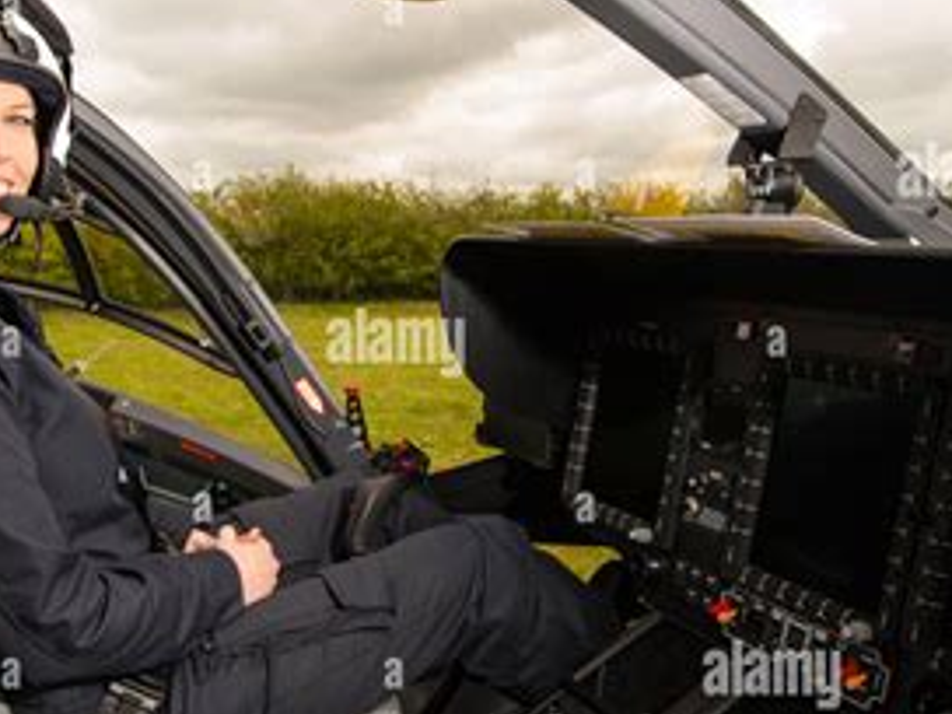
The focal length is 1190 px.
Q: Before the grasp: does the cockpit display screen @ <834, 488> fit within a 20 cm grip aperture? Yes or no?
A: yes
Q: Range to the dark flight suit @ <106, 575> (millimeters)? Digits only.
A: 1134
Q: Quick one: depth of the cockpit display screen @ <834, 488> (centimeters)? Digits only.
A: 127.5
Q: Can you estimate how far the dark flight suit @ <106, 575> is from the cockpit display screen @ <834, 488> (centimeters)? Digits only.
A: 76.4
